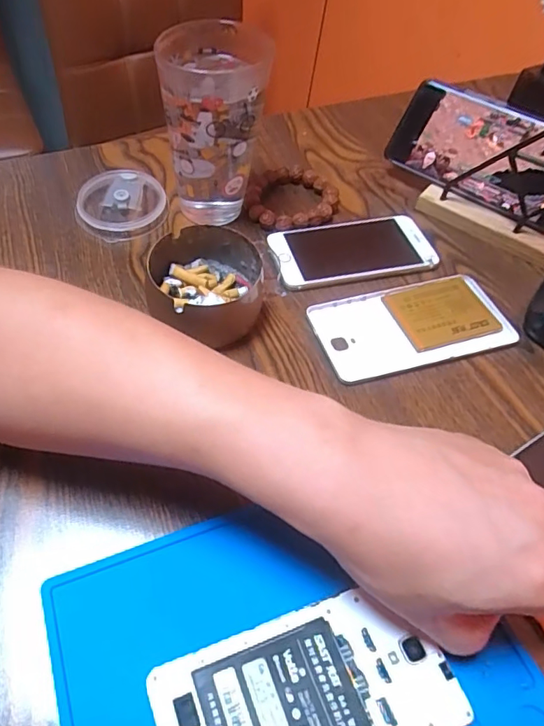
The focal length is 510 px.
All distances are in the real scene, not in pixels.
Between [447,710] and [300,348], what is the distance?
222mm

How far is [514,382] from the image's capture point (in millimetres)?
394

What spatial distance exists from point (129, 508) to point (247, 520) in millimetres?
71

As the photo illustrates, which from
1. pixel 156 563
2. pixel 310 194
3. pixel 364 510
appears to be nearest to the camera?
pixel 364 510

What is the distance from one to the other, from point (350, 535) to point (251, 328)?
0.642ft

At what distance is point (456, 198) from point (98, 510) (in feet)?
1.338

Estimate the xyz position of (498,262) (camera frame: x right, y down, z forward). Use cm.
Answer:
(19.1, -8.8, 47.0)

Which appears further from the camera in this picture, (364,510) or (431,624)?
(431,624)

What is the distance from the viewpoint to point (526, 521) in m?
0.229

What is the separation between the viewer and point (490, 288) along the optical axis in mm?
453

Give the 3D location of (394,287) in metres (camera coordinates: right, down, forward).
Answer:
(0.096, -0.063, 0.429)

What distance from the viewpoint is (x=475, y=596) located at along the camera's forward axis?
0.731 feet

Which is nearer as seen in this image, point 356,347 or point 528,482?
point 528,482

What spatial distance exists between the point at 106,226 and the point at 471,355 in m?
0.314

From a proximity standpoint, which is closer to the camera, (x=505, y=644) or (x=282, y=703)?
(x=282, y=703)

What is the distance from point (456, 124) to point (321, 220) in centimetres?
15.1

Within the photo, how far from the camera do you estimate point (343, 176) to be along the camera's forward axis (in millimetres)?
518

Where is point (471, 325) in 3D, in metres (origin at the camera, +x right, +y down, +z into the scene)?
(0.147, -0.030, 0.413)

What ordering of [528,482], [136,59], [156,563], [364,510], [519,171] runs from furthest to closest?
[136,59], [519,171], [156,563], [528,482], [364,510]

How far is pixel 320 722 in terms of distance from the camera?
0.834ft

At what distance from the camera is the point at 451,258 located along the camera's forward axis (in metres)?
0.463

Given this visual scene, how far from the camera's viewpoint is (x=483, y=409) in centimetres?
37.7

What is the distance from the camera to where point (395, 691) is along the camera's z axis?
26.3cm
